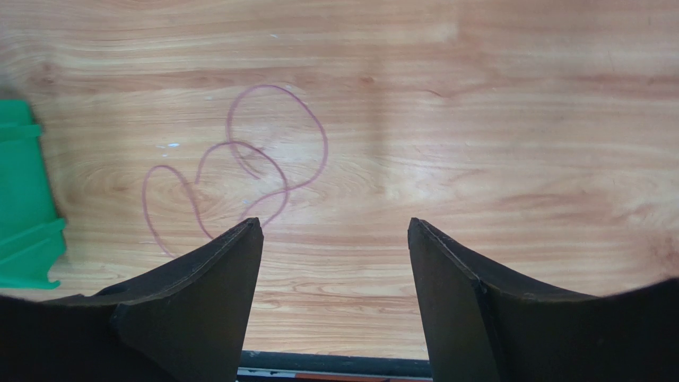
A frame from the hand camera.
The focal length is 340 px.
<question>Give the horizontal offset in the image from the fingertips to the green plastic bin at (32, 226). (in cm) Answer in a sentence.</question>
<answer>The sideways correction needed to align the end effector with the green plastic bin at (32, 226) is 26.7 centimeters to the left.</answer>
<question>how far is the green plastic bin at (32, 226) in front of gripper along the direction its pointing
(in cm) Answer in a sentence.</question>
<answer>The green plastic bin at (32, 226) lies ahead of the gripper tips, along the gripper axis, by 8.2 centimeters.</answer>
